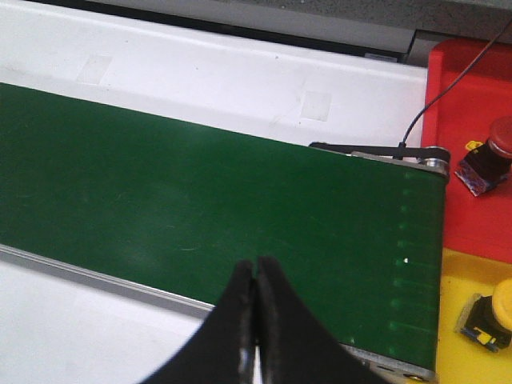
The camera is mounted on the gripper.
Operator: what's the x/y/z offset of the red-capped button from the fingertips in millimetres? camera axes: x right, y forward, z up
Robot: 201, 212, 70
